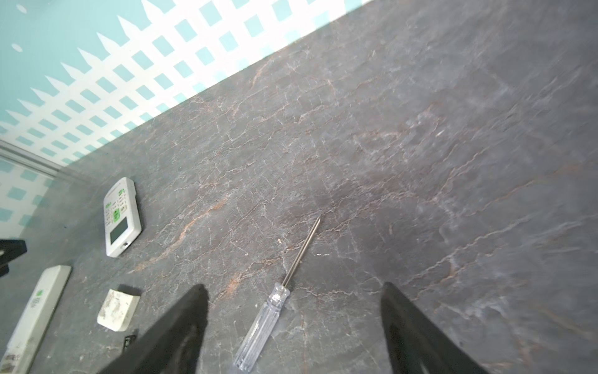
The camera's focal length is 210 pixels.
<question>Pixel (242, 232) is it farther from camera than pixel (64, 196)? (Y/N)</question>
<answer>N.</answer>
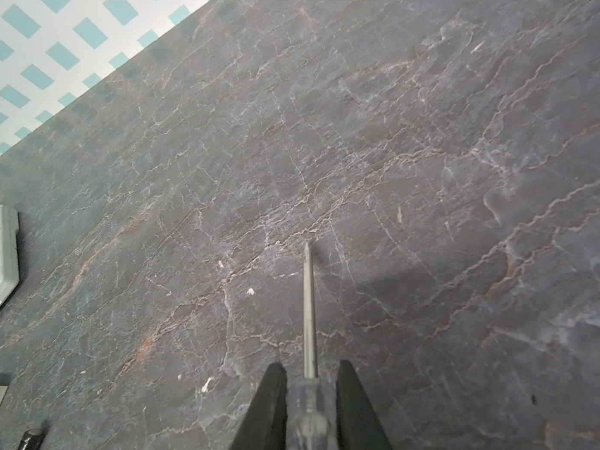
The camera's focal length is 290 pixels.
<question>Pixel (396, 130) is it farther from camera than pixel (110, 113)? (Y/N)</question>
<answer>N.</answer>
